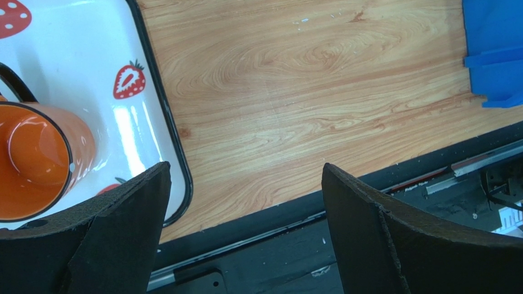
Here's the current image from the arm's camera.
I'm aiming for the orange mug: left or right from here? left
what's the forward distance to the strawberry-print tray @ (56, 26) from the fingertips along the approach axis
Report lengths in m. 0.182 metres
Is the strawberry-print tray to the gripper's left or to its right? left
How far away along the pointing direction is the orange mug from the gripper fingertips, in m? 0.088 metres
